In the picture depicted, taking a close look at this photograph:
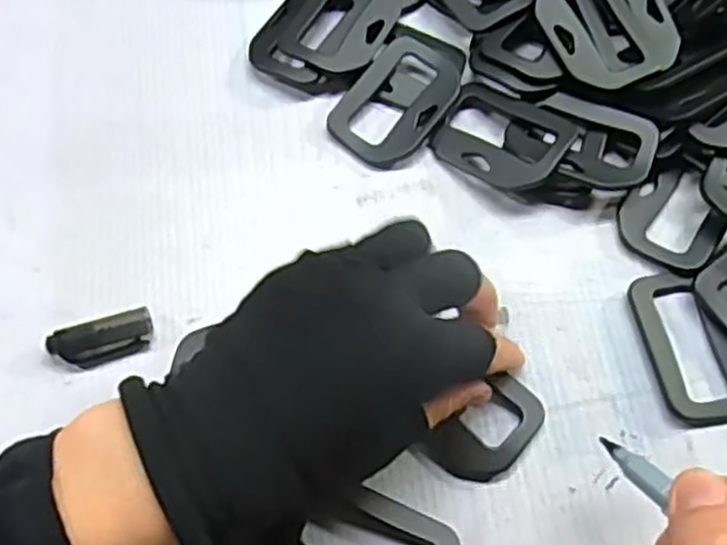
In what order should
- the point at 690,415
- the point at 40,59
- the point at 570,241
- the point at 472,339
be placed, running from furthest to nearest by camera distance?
the point at 40,59 → the point at 570,241 → the point at 690,415 → the point at 472,339

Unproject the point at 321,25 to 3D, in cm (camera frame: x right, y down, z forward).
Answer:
(-1.9, -11.4, 35.7)

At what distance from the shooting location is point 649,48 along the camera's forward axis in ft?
1.120

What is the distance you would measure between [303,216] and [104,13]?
0.149 meters

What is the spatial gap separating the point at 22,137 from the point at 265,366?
18.6 centimetres

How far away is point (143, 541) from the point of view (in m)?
0.217

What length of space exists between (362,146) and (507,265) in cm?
8.2

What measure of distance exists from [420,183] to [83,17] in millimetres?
184

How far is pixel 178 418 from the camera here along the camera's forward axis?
226 millimetres

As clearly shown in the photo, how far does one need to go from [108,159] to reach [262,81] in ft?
0.254

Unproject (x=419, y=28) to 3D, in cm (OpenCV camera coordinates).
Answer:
(2.7, -11.6, 36.8)

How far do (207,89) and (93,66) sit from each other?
0.056 metres

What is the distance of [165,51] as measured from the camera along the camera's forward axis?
14.33 inches

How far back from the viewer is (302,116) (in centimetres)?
34.8

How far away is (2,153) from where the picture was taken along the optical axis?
341mm

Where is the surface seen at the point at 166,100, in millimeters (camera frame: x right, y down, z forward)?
(-90, -79, 353)

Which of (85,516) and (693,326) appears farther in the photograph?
(693,326)

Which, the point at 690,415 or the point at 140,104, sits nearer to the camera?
the point at 690,415

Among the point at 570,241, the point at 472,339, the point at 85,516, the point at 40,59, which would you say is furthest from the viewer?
the point at 40,59

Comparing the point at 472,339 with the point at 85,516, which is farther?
the point at 472,339

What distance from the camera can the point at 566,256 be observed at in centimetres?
32.3

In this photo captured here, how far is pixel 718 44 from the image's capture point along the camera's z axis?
0.341 meters

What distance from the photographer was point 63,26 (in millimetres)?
370
